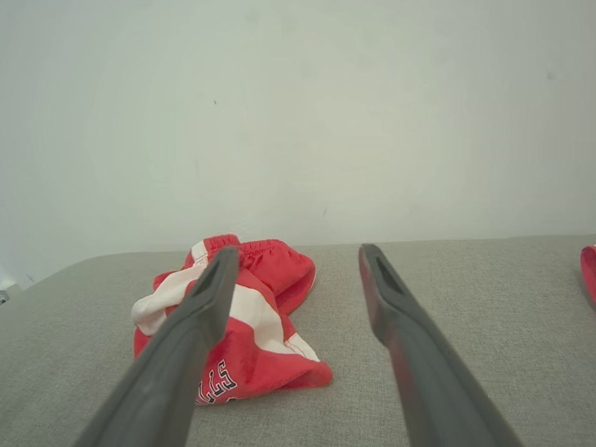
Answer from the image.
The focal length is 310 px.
- Is the point at (x=361, y=52) set back farther from the camera than the point at (x=470, y=307)? Answer in JSON.
- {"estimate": true}
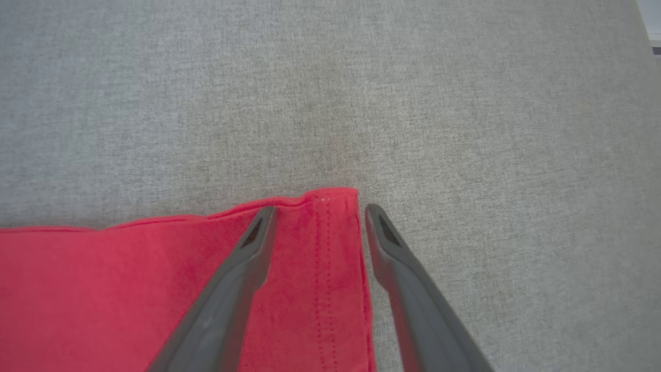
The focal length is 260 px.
- Is the point at (x=146, y=260) set back farther from the camera than the point at (x=439, y=55)? Answer in JSON.
- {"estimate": false}
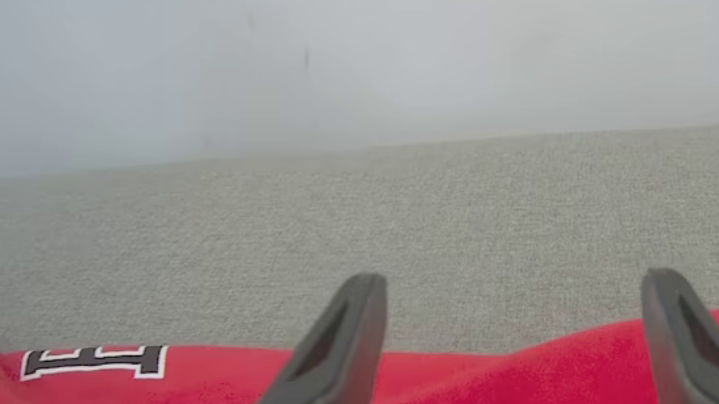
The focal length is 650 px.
- Is the point at (x=539, y=320) set back farther from the camera than the point at (x=606, y=80)? Answer in JSON.
- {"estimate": false}
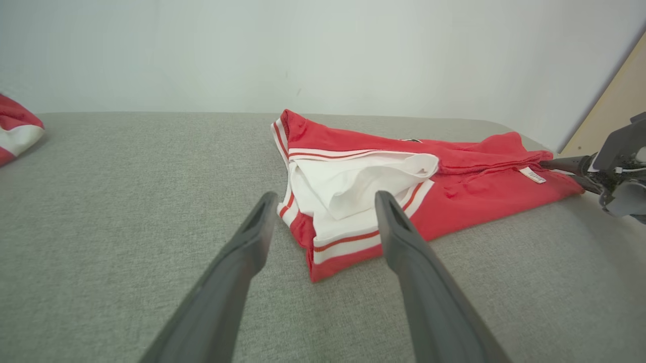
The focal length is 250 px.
- Is the point at (x=349, y=202) set back farther from the camera than the point at (x=492, y=204)? Answer in JSON.
- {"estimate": false}
